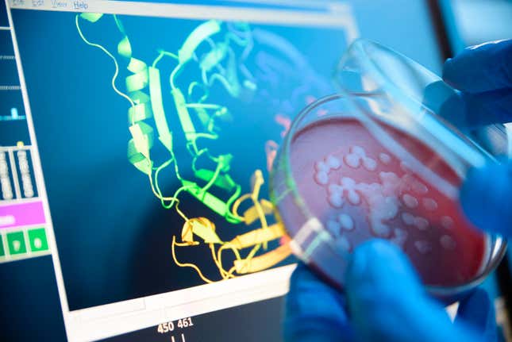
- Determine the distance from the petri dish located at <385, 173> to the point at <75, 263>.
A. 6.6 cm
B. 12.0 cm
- B
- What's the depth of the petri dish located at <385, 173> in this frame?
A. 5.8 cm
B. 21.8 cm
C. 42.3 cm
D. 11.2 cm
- B
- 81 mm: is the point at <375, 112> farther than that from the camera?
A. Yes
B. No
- A
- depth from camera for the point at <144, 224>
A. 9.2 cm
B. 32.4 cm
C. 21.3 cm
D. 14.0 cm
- C
